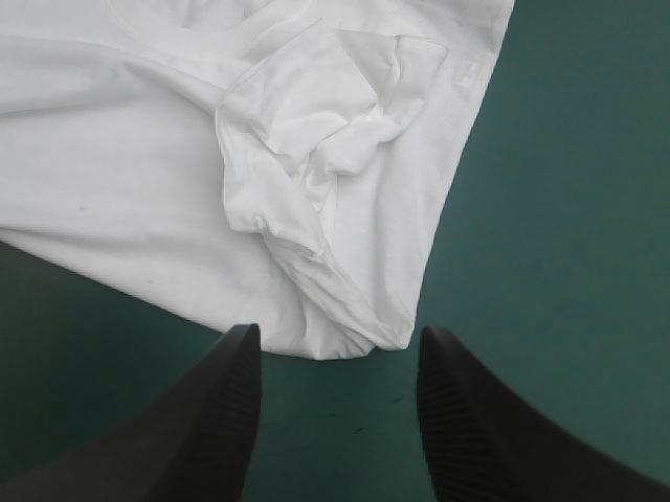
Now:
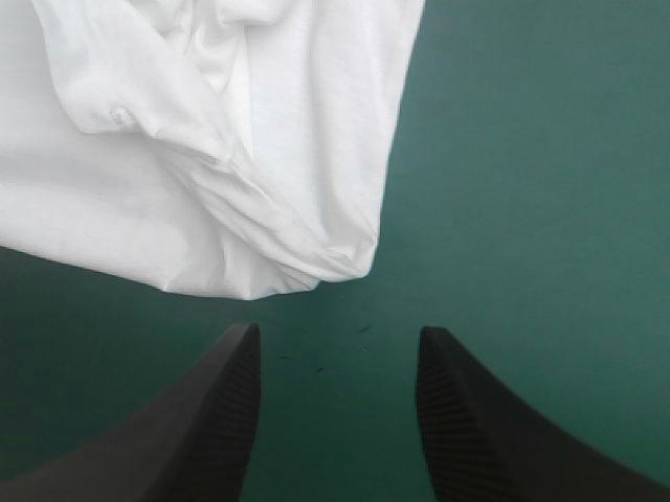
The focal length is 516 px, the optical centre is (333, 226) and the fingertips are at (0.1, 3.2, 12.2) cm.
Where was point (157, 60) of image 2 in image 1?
[284, 189]
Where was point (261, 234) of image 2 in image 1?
[336, 306]
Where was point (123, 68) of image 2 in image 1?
[263, 192]
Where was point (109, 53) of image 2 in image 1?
[257, 183]
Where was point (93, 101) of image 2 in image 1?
[243, 211]
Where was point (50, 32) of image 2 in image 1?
[227, 168]
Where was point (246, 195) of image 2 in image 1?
[329, 278]
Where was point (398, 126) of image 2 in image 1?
[433, 249]
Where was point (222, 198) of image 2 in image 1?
[312, 279]
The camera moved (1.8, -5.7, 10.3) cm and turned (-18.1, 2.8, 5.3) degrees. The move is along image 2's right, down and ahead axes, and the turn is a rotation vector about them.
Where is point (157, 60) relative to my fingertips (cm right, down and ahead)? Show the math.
Same point in image 1: (284, 189)
Lens distortion: small
Without the rotation = (284, 189) rotated by (18.1, -2.8, -5.3) degrees = (242, 21)
Parallax in x = 242 − 157 = 85 px
Pixels from centre = 242 − 333 = -91 px
Depth = (focal length × move right − pixels from centre × move ahead) ÷ parallax = (516 × 1.8 − (-91) × 10.3) ÷ 85 = (928.8 − (-937.3)) ÷ 85 = 1866.1 ÷ 85 = 22.0 cm
Right of the camera = (x − centre x) × depth ÷ focal length = (157 − 333) × 22.0 ÷ 516 = -7.5 cm
Down from the camera = (y − centre y) × depth ÷ focal length = (60 − 226) × 22.0 ÷ 516 = -7.1 cm
From the fingertips = (right, down, depth) − fingertips = (-7.5, -7.1, 22.0) − (0.1, 3.2, 12.2) = (-7.6, -10.3, 9.8) cm
Between the fingers? no
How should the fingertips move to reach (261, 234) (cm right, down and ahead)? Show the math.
Same point in image 1: (336, 306)
Lens distortion: small
Without the rotation = (336, 306) rotated by (18.1, -2.8, -5.3) degrees = (310, 142)
Parallax in y = 142 − 234 = -92 px
Pixels from centre = 142 − 226 = -84 px
Depth = (focal length × move down − pixels from centre × move ahead) ÷ parallax = (516 × (-5.7) − (-84) × 10.3) ÷ (-92) = (-2941.2 − (-865.2)) ÷ (-92) = -2076 ÷ (-92) = 22.6 cm
Right of the camera = (x − centre x) × depth ÷ focal length = (261 − 333) × 22.6 ÷ 516 = -3.2 cm
Down from the camera = (y − centre y) × depth ÷ focal length = (234 − 226) × 22.6 ÷ 516 = 0.4 cm
From the fingertips = (right, down, depth) − fingertips = (-3.2, 0.4, 22.6) − (0.1, 3.2, 12.2) = (-3.3, -2.8, 10.4) cm
Between the fingers? no
